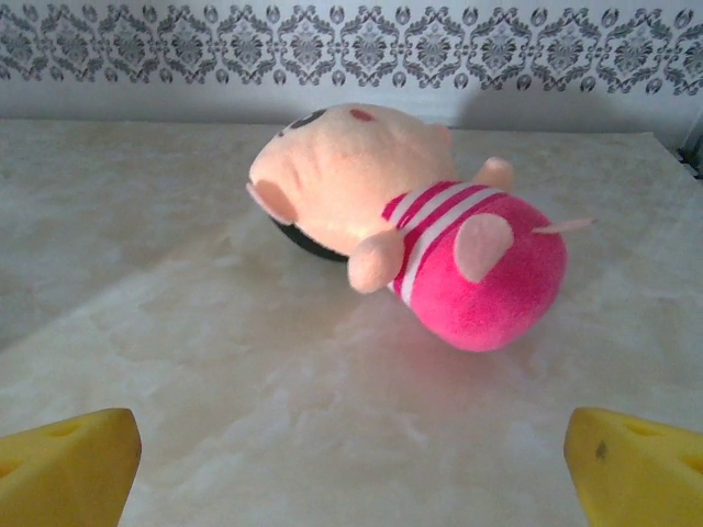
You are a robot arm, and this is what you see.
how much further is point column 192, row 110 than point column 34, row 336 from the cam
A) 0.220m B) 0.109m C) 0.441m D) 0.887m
A
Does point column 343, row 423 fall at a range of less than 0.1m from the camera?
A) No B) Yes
A
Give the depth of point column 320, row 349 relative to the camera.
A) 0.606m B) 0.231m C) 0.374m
B
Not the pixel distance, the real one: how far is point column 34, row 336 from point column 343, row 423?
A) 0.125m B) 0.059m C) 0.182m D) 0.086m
C
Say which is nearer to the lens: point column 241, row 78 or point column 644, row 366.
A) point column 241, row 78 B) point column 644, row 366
B
